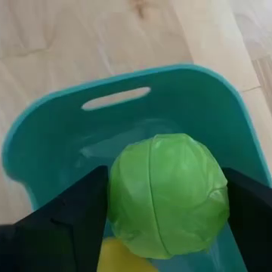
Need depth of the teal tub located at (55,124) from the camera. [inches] 4.6 in
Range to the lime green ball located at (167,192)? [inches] 3.6 in
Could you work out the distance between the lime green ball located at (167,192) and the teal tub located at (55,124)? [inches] 2.4 in
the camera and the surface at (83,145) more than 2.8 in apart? Yes
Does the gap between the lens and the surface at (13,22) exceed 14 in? No
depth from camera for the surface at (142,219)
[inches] 3.6 in
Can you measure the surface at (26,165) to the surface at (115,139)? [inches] 2.4 in
